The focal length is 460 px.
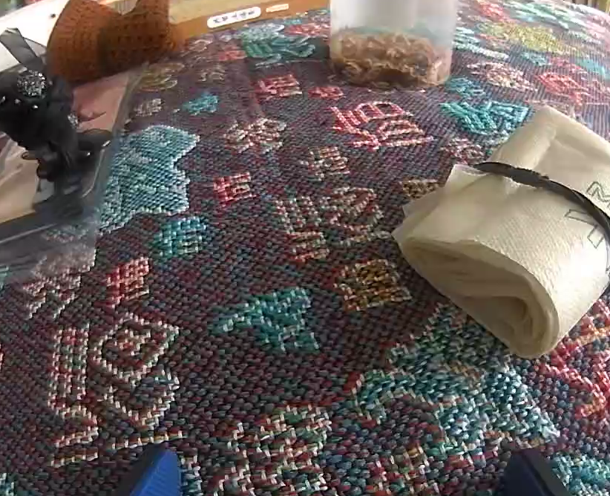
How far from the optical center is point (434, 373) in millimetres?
128

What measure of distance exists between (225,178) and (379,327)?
4.19 inches

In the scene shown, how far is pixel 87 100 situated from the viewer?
11.05 inches

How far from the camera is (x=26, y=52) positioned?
18.2cm

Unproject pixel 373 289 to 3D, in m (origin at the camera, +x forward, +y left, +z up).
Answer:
(0.154, -0.023, -0.014)

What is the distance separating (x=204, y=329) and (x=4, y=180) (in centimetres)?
17.3

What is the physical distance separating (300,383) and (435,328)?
0.05 meters

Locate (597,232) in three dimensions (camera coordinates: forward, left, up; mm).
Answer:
(124, -91, 8)

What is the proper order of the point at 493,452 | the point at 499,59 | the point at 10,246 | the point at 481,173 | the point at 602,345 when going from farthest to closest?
the point at 499,59 > the point at 10,246 > the point at 481,173 > the point at 602,345 > the point at 493,452

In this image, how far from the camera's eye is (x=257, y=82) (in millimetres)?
293

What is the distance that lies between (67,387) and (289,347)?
3.01 inches

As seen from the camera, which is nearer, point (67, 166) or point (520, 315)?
point (520, 315)

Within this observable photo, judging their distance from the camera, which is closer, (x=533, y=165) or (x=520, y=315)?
(x=520, y=315)

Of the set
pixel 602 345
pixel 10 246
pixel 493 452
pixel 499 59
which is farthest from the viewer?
pixel 499 59

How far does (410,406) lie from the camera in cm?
12.0

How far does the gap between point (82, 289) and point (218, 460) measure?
0.306ft

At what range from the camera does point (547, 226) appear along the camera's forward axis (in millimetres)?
123

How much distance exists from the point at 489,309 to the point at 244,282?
0.08 m

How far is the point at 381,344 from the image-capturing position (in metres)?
0.14

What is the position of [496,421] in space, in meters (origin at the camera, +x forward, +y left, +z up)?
(0.115, -0.054, -0.048)

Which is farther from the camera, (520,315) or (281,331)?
(281,331)

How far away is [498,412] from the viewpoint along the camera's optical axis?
0.384ft

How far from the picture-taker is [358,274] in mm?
159
